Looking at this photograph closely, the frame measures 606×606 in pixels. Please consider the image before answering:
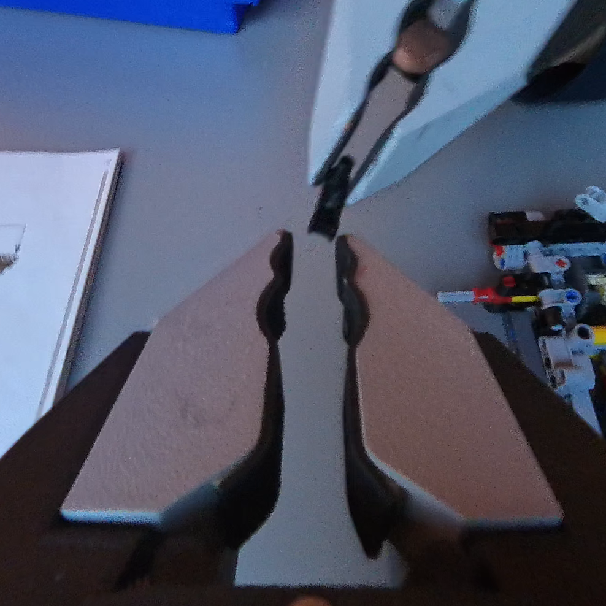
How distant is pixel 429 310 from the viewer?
0.100 m

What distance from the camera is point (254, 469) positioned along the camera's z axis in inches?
2.83

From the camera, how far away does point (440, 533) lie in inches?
2.56

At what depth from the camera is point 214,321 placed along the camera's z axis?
99mm

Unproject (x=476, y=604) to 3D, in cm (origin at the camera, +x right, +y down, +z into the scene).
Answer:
(1.8, 3.1, 5.2)

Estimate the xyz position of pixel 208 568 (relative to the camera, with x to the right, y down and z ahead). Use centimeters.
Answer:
(-1.1, 3.1, 6.0)

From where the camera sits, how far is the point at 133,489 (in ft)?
0.226

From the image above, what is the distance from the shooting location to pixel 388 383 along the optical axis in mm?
84

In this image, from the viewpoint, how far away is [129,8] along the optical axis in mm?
317

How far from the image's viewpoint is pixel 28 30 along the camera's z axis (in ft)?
1.077

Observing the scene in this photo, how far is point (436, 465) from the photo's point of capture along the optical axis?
0.071 metres
